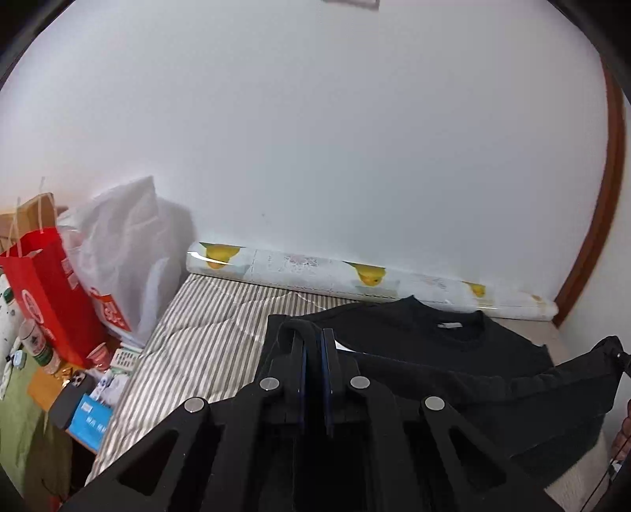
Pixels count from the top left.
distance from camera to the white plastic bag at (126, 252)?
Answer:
Around 326mm
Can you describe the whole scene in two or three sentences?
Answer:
A dark garment is spread out on a striped surface beside a plain white wall, with a rolled white sheet with yellow prints lying along the wall. On the left, bags and assorted small items crowd a green surface. Black gripper parts reach in from the bottom of the view.
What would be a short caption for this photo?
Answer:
Black top laid out on a striped bed
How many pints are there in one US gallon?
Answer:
There are eight pints in one US gallon.
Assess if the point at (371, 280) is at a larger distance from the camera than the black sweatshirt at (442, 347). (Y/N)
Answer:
Y
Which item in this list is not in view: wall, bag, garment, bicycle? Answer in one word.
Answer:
Bicycle
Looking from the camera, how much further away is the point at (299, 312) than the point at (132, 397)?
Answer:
Around 165mm
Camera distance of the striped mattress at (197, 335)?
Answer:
Around 284mm
